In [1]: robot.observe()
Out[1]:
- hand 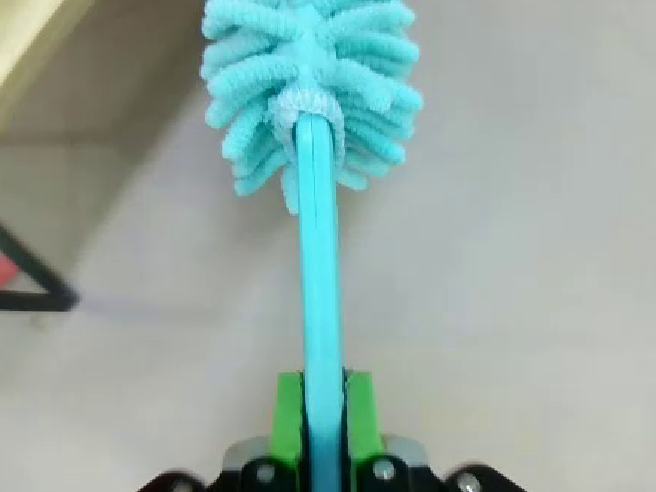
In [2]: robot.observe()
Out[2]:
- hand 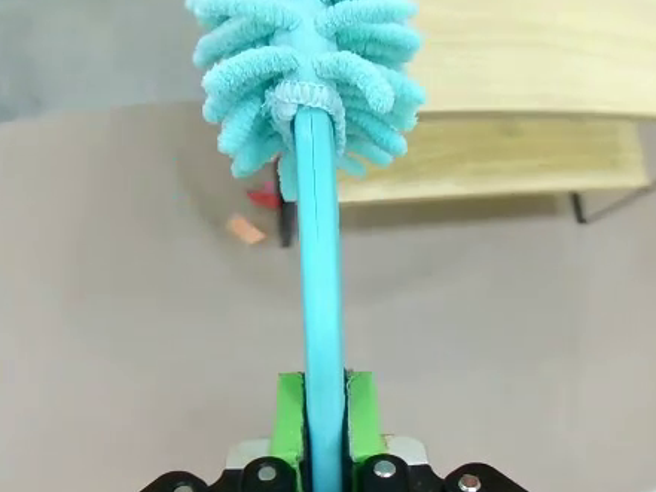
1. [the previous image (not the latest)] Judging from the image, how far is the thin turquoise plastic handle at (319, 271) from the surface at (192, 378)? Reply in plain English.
The distance of the thin turquoise plastic handle at (319, 271) from the surface at (192, 378) is about 20 cm.
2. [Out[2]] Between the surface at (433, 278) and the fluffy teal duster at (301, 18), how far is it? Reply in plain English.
As the crow flies, the fluffy teal duster at (301, 18) to the surface at (433, 278) is 54 cm.
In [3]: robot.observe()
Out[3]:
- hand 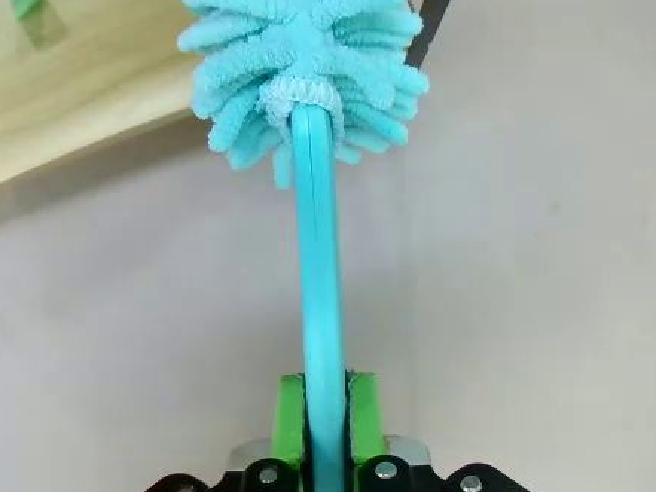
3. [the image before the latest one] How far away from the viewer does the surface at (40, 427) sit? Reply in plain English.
In camera coordinates, the surface at (40, 427) has a depth of 56 cm.
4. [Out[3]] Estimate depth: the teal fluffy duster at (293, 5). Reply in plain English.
The depth of the teal fluffy duster at (293, 5) is 12 cm.
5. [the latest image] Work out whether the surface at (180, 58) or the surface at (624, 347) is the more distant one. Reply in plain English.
When the surface at (180, 58) and the surface at (624, 347) are compared by camera distance, the farther is the surface at (624, 347).
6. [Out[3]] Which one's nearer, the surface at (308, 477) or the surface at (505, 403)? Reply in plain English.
Looking at the surface at (308, 477) and the surface at (505, 403), the camera sits closer to the surface at (308, 477).
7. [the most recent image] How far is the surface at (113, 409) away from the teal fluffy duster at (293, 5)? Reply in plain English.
The Euclidean distance from the surface at (113, 409) to the teal fluffy duster at (293, 5) measures 38 cm.
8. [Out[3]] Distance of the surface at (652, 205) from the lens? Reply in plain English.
Measured from the camera, the surface at (652, 205) is 39 cm away.
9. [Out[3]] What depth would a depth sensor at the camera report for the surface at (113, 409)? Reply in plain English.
The surface at (113, 409) appears at a camera distance of 40 cm.
